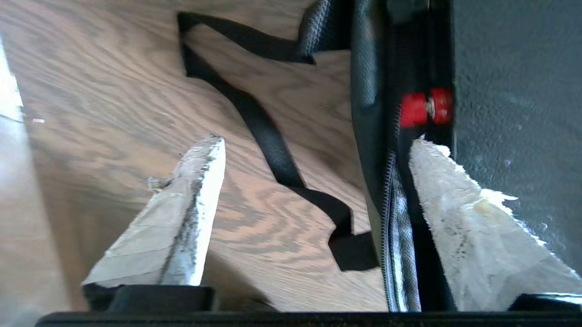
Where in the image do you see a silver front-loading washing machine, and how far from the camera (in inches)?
Silver front-loading washing machine not visible

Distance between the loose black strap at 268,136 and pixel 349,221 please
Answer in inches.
5.2

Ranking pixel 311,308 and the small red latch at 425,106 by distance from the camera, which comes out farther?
pixel 311,308

